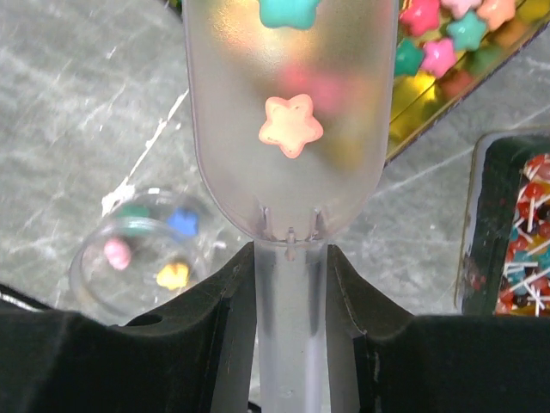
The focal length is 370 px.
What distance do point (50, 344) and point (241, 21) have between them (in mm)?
90

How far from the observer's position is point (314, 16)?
97 millimetres

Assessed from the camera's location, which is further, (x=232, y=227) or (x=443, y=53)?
(x=232, y=227)

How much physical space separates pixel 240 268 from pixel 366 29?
3.02 inches

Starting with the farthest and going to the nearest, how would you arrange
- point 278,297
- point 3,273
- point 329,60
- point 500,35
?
1. point 3,273
2. point 500,35
3. point 278,297
4. point 329,60

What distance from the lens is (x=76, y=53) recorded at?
24.2 centimetres

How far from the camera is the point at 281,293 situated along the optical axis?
123mm

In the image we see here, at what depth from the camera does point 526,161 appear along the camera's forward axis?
216 millimetres

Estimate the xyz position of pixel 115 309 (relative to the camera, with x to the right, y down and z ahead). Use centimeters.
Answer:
(-13.4, 8.7, 32.7)

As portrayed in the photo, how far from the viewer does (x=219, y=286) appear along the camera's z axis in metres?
0.097

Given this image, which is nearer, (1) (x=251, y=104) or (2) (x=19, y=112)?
(1) (x=251, y=104)

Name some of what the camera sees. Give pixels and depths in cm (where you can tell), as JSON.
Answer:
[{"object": "peach star", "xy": [288, 125], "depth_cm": 10.6}, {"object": "clear plastic scoop", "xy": [284, 180]}, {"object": "teal star", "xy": [288, 10]}]

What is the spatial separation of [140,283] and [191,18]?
0.255m

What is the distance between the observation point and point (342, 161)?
11.0 centimetres

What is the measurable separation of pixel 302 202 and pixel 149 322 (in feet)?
0.191

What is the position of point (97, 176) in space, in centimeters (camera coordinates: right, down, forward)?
(-12.6, -2.1, 27.6)

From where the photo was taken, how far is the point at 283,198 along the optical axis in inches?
4.50

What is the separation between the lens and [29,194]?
28.2 cm
